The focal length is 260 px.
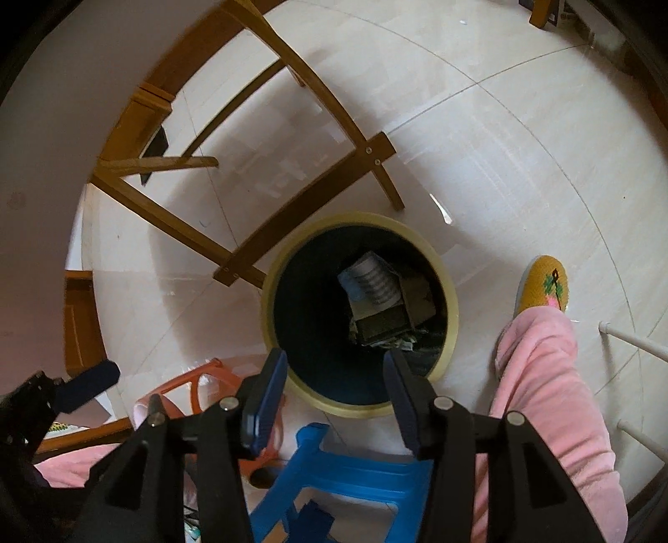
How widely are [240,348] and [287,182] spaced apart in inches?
18.13

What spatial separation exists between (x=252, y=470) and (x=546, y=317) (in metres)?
0.770

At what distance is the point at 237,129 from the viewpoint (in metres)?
0.675

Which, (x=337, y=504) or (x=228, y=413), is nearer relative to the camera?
(x=228, y=413)

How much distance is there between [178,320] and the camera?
0.771m

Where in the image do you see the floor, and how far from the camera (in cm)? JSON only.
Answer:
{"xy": [501, 145], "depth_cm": 39.8}

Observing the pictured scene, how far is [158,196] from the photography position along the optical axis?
0.836 meters

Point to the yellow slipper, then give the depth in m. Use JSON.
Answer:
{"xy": [543, 283], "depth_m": 0.334}

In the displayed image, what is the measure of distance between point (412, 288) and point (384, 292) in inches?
1.78

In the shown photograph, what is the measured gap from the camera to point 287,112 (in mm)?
606

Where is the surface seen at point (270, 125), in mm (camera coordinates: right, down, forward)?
(-192, -475, 626)

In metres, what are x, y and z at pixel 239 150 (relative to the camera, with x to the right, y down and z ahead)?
(-0.296, -0.418, 0.667)

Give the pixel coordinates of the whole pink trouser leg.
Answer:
(546, 389)

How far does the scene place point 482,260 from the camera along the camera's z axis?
0.429 m

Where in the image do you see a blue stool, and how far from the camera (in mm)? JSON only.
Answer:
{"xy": [355, 472], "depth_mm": 382}

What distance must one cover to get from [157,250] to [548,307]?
119.4 cm

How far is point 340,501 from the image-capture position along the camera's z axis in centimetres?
53.6

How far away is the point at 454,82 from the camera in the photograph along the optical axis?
1.385 feet

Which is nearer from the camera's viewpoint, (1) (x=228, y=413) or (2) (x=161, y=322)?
(1) (x=228, y=413)

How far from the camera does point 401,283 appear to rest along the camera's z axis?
14.60 inches

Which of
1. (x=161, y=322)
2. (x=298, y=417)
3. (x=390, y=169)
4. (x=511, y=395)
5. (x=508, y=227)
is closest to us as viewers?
(x=511, y=395)
